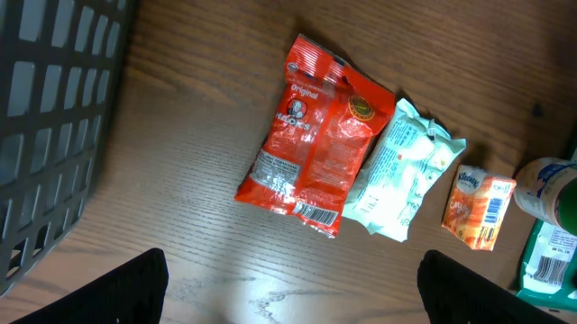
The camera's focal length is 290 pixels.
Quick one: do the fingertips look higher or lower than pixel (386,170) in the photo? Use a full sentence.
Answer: The fingertips are lower in the photo.
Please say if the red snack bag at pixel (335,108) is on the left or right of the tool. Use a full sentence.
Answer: To reach the red snack bag at pixel (335,108), the hand has to go right.
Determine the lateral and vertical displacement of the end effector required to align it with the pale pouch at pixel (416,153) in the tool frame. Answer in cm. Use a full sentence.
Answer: In the gripper's frame, pointing the fingers straight at the pale pouch at pixel (416,153) calls for a shift of 12.2 cm right and 4.5 cm down.
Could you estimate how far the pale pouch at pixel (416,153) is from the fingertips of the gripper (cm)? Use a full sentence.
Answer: Distance from the claw tips to the pale pouch at pixel (416,153) is estimated at 22.9 cm.
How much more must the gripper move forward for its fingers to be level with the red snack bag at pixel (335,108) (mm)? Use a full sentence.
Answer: Depth-wise, along the approach, the red snack bag at pixel (335,108) lies in front of the fingers by 184 mm.
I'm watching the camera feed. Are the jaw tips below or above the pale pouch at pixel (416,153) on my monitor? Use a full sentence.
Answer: The jaw tips appear below the pale pouch at pixel (416,153) in the picture.
